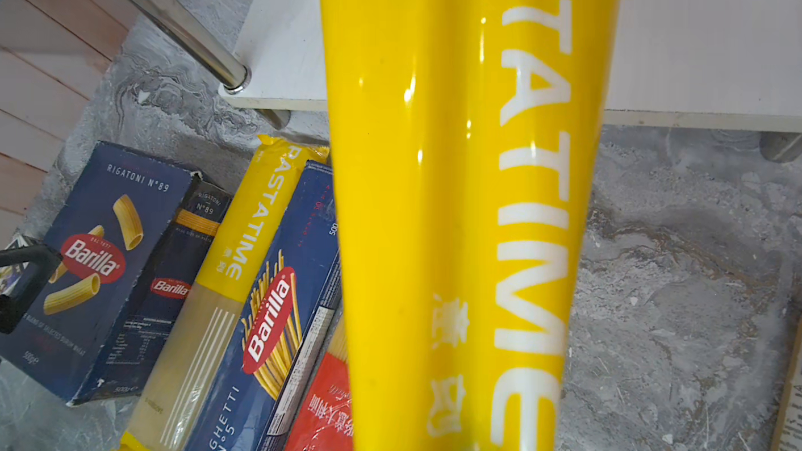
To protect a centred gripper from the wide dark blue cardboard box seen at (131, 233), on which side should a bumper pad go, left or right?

left

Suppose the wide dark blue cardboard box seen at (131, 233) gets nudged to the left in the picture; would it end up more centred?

no

